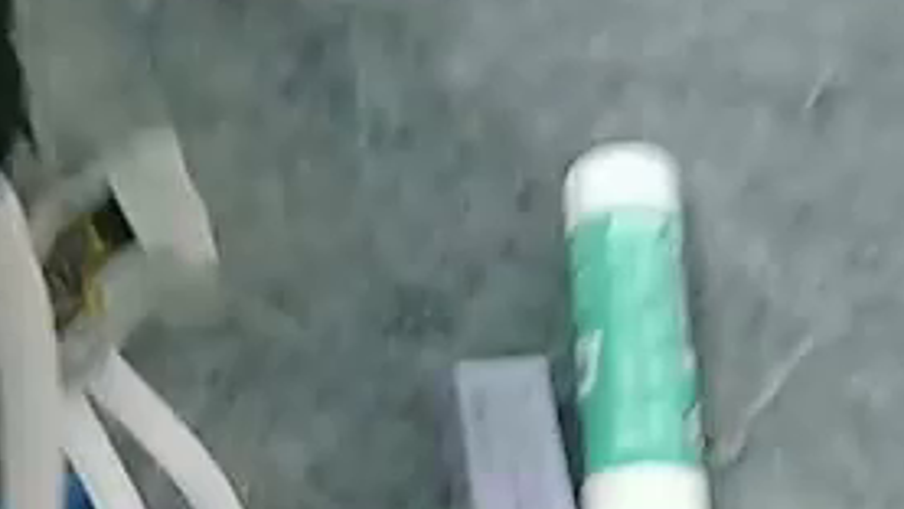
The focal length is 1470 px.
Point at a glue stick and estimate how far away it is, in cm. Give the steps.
Position in the image: (641, 373)
Endpoints: (572, 392), (699, 380)
Span in pixels = sqrt((699 - 572)**2 + (392 - 380)**2) = 128 px
Real span ~ 2.0 cm
Depth = focal length * real span / span in pixels = 1470 * 2.0 / 128 = 23.0 cm
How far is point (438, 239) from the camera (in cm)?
24.9
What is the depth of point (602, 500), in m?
0.223
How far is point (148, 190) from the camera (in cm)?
24.4
